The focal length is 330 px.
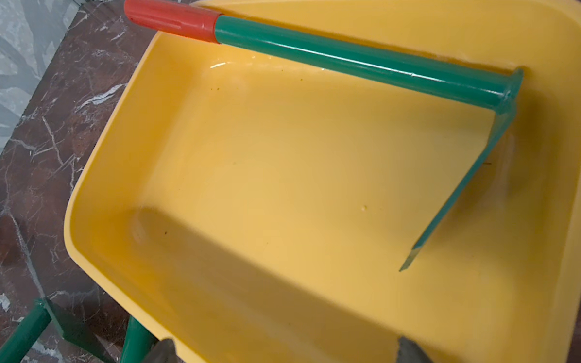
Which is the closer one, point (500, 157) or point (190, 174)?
point (500, 157)

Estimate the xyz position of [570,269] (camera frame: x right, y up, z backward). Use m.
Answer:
(0.112, -0.032, -0.135)

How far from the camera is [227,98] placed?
346 millimetres

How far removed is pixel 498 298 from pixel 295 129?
0.19 metres

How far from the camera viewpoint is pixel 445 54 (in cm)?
22.8

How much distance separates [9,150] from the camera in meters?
0.55

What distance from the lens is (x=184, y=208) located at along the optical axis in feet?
1.06

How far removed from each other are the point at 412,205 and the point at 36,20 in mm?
738

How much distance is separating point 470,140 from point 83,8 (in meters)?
0.71

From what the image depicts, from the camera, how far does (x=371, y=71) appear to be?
237 millimetres

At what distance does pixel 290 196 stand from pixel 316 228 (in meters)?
0.04

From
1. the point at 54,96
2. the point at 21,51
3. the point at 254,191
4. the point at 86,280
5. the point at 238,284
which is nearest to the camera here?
the point at 238,284

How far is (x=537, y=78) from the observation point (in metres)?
0.20

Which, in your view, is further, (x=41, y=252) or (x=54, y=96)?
(x=54, y=96)

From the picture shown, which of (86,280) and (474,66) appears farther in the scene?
(86,280)

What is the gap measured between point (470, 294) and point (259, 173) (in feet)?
0.59

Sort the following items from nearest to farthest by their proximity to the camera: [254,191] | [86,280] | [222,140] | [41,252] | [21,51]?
[254,191] < [222,140] < [86,280] < [41,252] < [21,51]

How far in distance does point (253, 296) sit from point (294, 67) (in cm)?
19.9

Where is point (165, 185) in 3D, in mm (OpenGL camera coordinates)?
(-132, -3, -345)

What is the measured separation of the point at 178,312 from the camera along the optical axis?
23.8 cm

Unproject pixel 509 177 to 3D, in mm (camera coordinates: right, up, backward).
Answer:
(141, 3, -214)

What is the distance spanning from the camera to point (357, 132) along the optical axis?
0.27 meters

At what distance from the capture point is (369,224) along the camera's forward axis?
0.24 m
